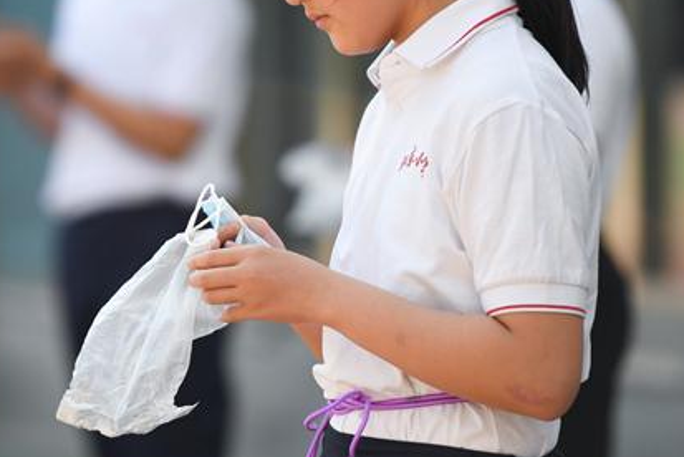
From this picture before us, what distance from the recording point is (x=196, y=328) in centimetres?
514

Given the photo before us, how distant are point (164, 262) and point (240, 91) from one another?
502 cm

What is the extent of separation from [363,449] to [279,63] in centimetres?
999

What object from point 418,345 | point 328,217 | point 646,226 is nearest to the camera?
point 418,345

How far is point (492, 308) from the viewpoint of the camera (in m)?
4.80

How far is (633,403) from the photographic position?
40.8 feet

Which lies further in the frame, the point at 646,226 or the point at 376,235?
the point at 646,226

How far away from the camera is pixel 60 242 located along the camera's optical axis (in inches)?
406

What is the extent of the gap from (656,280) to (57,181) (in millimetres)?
3659

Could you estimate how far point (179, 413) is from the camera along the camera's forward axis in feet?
17.2

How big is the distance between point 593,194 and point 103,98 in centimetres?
495

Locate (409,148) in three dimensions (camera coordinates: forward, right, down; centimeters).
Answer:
(502, 8, -10)

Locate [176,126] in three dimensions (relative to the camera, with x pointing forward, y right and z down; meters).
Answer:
(9.80, -0.38, -0.24)

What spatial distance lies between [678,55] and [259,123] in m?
2.23

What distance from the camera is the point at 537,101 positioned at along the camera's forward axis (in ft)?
16.0

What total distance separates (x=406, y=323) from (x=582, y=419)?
3245 millimetres

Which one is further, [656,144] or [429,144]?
[656,144]

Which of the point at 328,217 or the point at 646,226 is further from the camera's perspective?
the point at 646,226

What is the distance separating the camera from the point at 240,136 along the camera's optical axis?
15151 millimetres

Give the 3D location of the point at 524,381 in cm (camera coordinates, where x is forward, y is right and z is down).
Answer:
(479, 21, 17)

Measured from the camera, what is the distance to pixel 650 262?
533 inches

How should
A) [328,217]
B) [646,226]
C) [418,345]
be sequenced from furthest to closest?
[646,226]
[328,217]
[418,345]

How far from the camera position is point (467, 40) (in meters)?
5.04
